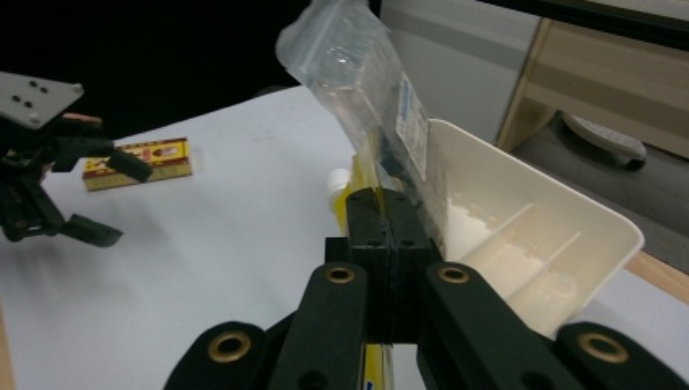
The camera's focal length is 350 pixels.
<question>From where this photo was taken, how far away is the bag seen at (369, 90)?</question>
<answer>Around 246 mm.</answer>
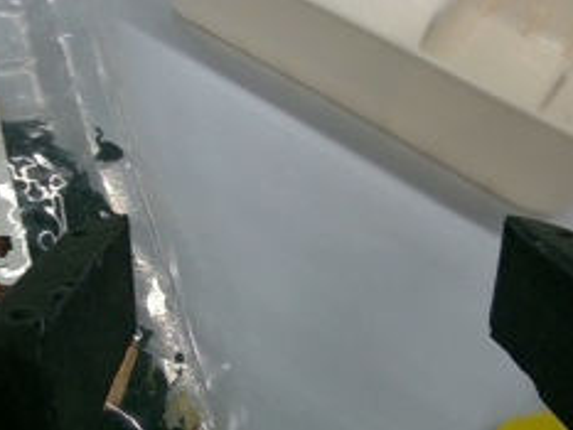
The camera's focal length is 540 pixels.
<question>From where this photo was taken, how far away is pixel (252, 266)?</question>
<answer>Around 189 mm.</answer>
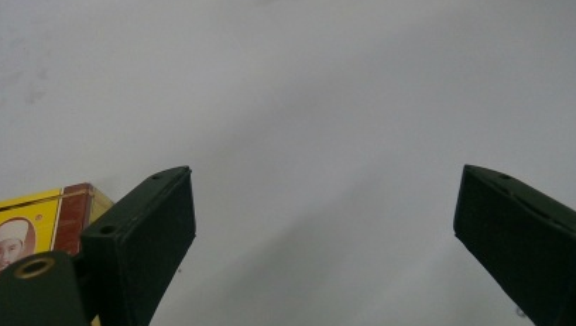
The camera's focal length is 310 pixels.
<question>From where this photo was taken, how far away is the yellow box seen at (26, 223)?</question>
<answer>Around 132 mm.</answer>
